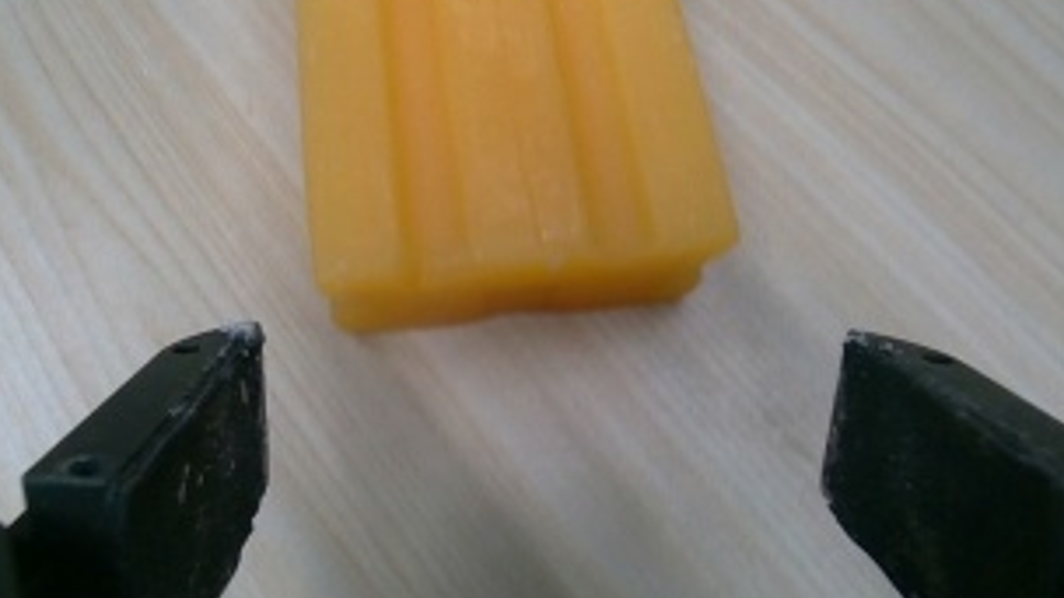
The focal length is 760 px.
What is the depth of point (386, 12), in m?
0.138
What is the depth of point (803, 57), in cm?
17.4
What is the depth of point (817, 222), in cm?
16.2
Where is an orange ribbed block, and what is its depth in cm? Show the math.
Location: (516, 176)
Edge pixels: (305, 112), (696, 84)
Span in the image = sqrt((696 - 305)^2 + (112 - 84)^2) = 392 px
Physical span ≈ 6.9 cm
Distance = focal length * physical span / span in the image = 760 * 6.9 / 392 = 13.4 cm
